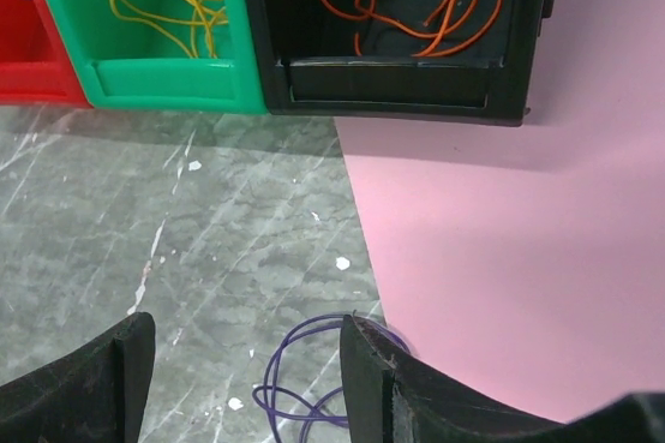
Q1. If the green bin near column 138, row 73 were picked up and set down at the black bin near column 467, row 85, which way would it have moved across the image: left or right?
A1. right

Q2. gripper goes 20 centimetres forward, fingertips past the black bin near column 467, row 85?
A2. yes

Q3. After a forward step of 42 centimetres, would the gripper's fingertips sit short of the green bin near column 138, row 73?
A3. no

